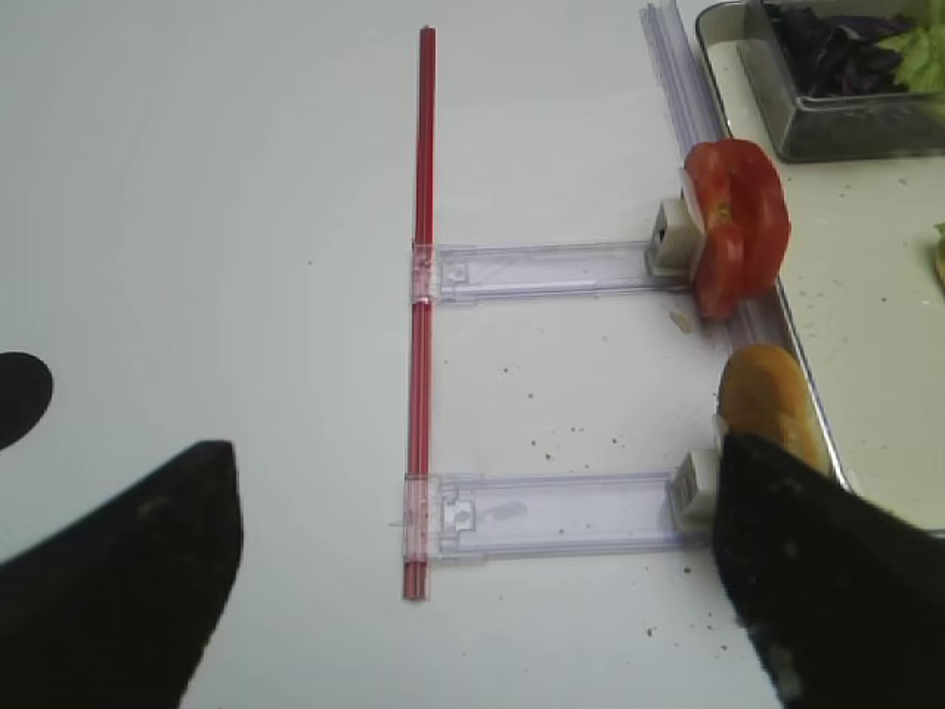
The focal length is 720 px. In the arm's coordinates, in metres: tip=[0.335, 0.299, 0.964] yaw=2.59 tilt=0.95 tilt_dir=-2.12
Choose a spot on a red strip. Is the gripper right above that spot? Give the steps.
Red strip: pixel (421, 333)
Going straight down, the gripper lands at: (480, 668)
Error right in the picture ≈ -0.028 m
Error up in the picture ≈ 0.159 m
Picture right, in the arm's axes = (cos(yaw), sin(yaw)) = (cos(2.59), sin(2.59)) = (-0.852, 0.524)
Picture up, in the arm's axes = (-sin(yaw), cos(yaw)) = (-0.524, -0.852)
Move = error right · picture right + error up · picture up = -0.028 · (-0.852, 0.524) + 0.159 · (-0.524, -0.852) = (-0.059, -0.150) m
New position = tip + move = (0.335, 0.299) + (-0.059, -0.150) = (0.276, 0.149) m
Distance to move = √((-0.059)² + (-0.150)²) = 0.161 m
Lined up (within 0.02 m)? 0.161 ≥ 0.02, so no
